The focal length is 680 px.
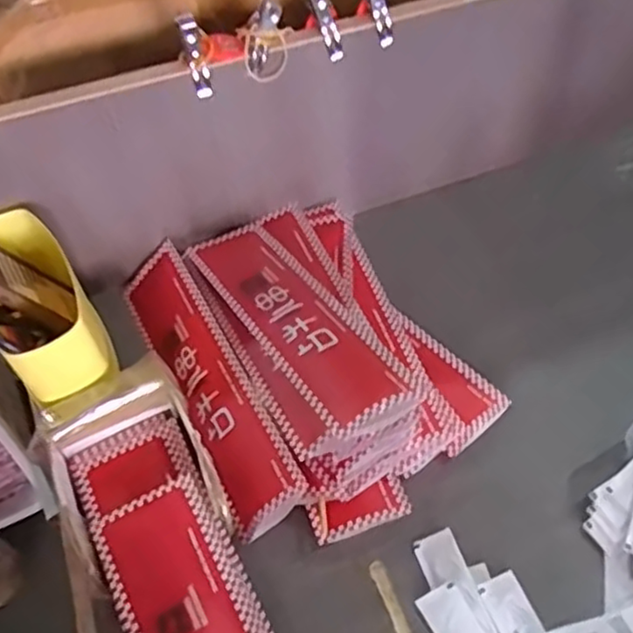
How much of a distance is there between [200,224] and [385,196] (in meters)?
0.189

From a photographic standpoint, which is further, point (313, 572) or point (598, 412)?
point (598, 412)

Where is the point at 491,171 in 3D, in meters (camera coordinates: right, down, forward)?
(0.185, -0.152, 0.709)

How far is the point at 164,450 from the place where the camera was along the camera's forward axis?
52.7 centimetres

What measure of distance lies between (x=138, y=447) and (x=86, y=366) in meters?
0.074

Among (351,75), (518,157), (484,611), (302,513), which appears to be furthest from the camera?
(518,157)

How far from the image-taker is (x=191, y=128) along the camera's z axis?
22.25 inches

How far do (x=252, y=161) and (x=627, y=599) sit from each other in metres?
0.459

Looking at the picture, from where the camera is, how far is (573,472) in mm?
518

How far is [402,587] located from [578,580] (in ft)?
0.408

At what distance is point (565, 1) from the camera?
58.8 centimetres

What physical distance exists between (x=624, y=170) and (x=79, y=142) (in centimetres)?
54.0

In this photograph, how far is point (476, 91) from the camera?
623 mm

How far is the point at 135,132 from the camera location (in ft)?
1.821

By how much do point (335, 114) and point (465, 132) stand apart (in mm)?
137

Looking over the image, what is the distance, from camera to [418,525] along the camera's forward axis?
499 millimetres

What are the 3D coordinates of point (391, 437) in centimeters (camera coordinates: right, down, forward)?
(5.3, 8.6, 47.9)

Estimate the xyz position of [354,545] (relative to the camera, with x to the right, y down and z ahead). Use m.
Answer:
(0.028, 0.168, 0.493)

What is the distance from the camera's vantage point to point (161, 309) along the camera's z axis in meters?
0.609

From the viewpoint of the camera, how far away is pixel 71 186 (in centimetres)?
58.2

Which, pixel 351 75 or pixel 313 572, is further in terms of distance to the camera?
pixel 351 75

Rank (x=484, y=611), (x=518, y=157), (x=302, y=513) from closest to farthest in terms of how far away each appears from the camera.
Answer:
(x=484, y=611)
(x=302, y=513)
(x=518, y=157)

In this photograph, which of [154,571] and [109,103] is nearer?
[154,571]
